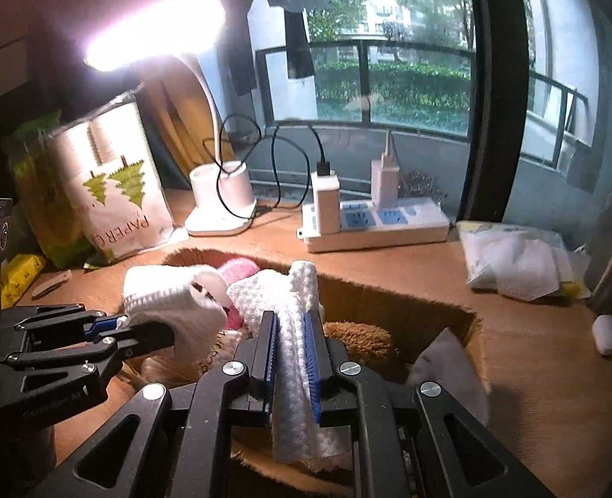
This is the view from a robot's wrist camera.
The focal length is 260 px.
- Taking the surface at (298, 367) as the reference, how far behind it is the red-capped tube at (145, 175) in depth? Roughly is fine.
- red-capped tube not found
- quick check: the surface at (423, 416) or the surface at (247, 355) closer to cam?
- the surface at (423, 416)
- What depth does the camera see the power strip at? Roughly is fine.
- 30 cm
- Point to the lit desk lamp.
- (225, 201)
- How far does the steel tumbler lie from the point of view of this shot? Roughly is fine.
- not in frame
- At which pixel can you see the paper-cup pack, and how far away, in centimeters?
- (119, 192), 27 cm
